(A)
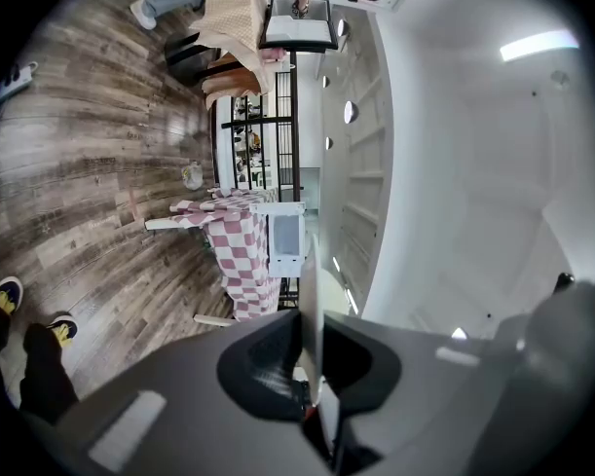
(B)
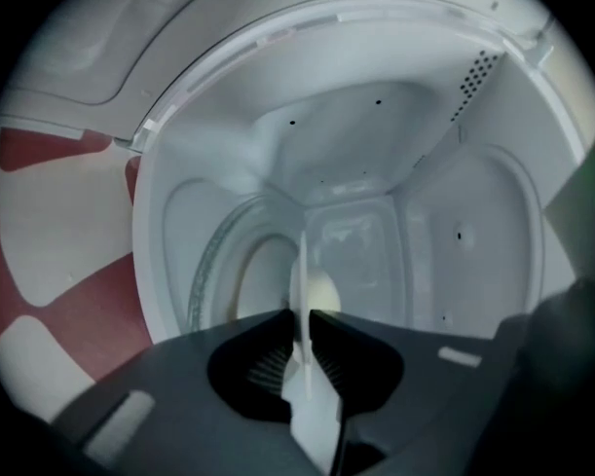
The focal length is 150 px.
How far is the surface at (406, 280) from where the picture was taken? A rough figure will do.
Estimated at 0.2 m.
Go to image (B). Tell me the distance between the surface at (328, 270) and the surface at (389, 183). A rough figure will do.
They're about 0.2 m apart.
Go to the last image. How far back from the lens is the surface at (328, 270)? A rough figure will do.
Maybe 0.3 m.
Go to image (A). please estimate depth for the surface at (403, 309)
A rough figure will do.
2.7 m from the camera.
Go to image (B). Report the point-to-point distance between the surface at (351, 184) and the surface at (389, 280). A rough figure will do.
Just about 0.2 m.
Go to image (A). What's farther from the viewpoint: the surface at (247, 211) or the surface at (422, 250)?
It would be the surface at (422, 250).
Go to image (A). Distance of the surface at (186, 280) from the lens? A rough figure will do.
Depth: 1.1 m.
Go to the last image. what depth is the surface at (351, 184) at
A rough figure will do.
About 0.2 m from the camera.
